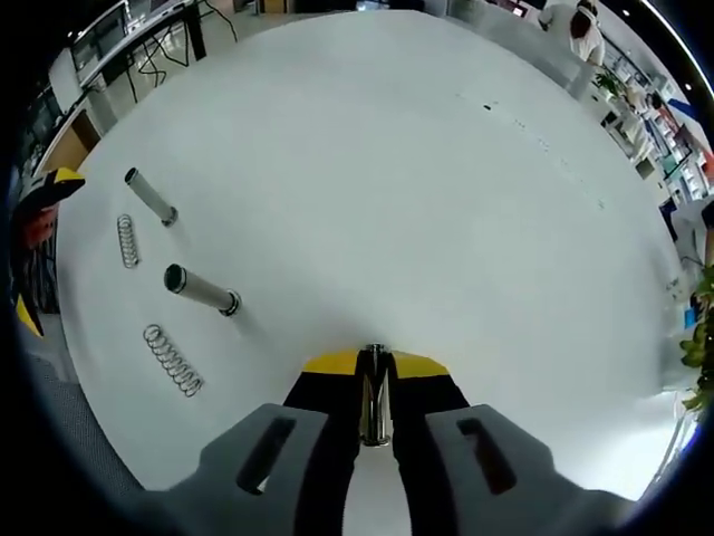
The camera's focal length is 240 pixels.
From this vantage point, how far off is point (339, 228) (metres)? 0.159 metres
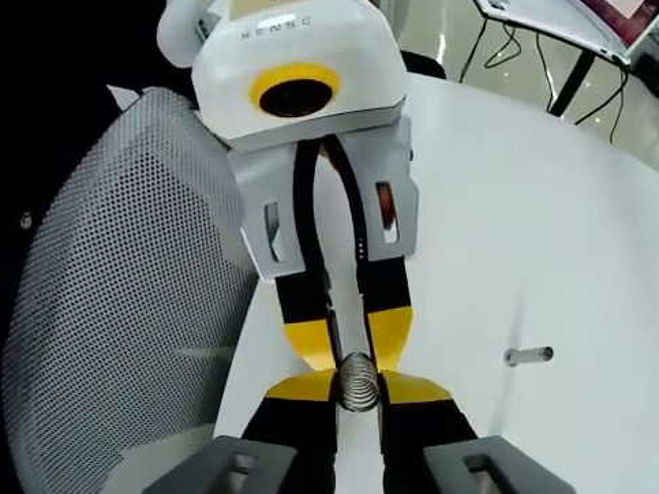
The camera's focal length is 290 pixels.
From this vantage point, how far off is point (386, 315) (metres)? 0.126 metres
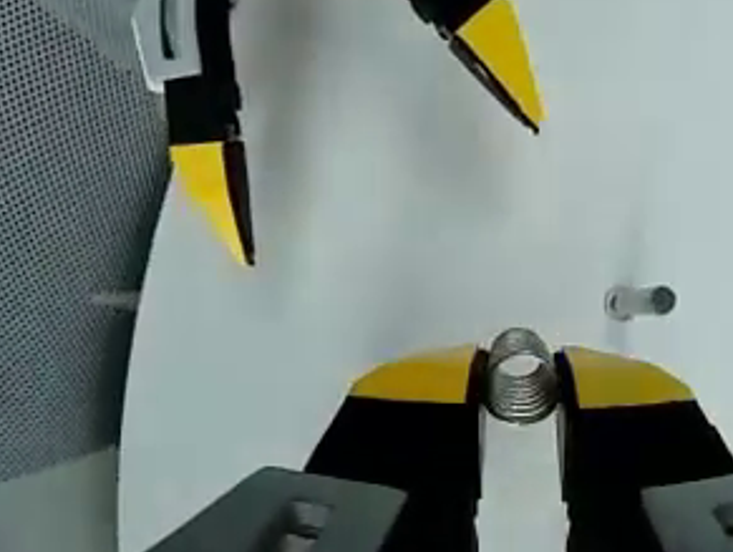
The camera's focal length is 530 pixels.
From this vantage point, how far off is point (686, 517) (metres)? 0.056 metres
